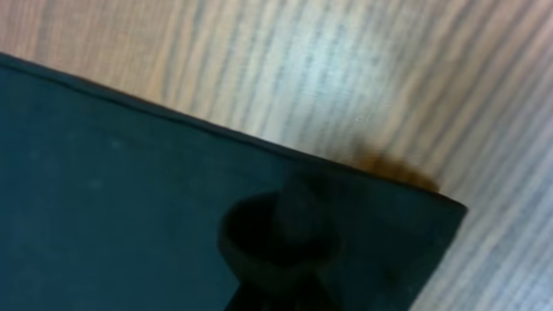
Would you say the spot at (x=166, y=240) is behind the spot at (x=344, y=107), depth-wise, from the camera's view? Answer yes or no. yes
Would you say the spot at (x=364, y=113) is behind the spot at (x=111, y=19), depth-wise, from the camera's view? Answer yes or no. no
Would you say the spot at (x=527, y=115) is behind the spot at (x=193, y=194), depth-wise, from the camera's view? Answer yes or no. no
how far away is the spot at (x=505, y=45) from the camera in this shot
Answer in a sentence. The spot at (x=505, y=45) sits 143 mm from the camera.
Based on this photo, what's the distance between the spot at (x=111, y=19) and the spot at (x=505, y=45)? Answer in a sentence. The actual distance between the spot at (x=111, y=19) and the spot at (x=505, y=45) is close to 199 mm.
